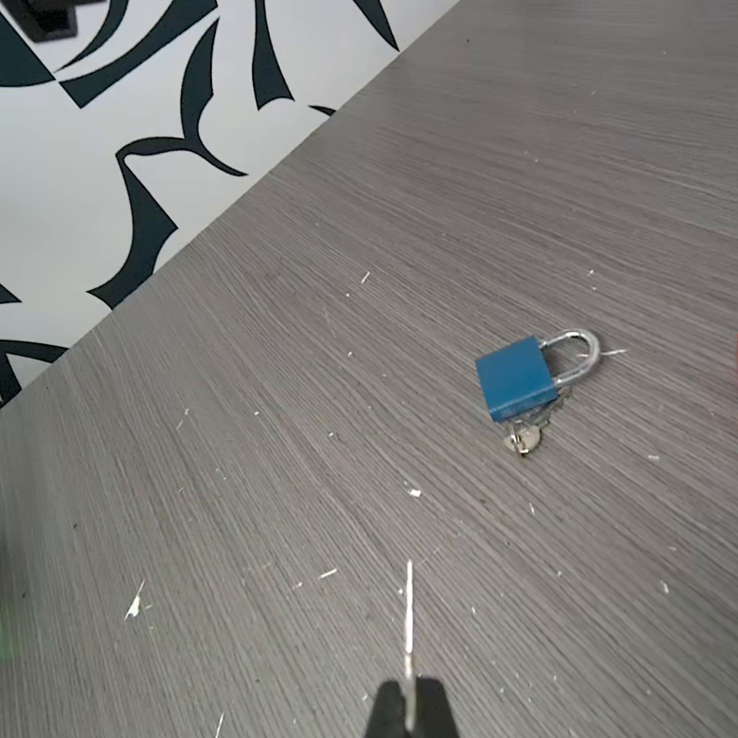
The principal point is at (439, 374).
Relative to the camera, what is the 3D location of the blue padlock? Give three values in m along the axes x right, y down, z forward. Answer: [0.055, -0.002, 0.279]
